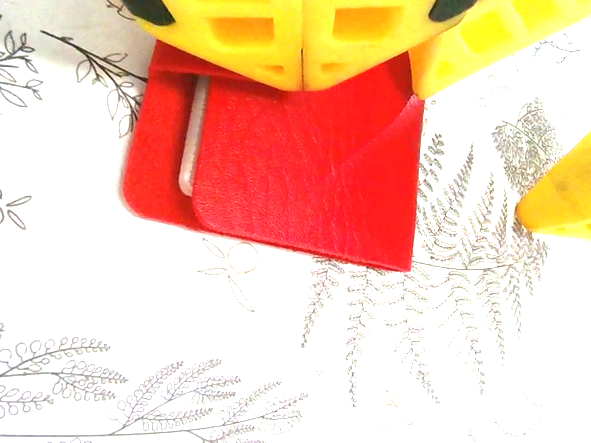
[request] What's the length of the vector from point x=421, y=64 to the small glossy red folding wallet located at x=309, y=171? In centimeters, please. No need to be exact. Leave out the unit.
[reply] 5
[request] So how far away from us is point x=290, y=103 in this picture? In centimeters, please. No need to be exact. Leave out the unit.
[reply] 10
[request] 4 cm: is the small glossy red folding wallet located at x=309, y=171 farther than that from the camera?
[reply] yes
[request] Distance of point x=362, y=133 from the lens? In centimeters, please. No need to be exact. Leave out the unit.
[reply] 11
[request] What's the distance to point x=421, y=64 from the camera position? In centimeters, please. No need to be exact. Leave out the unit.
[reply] 11
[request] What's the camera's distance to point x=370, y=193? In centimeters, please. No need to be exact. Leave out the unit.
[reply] 11
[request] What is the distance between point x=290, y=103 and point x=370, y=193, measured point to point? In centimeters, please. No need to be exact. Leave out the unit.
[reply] 3
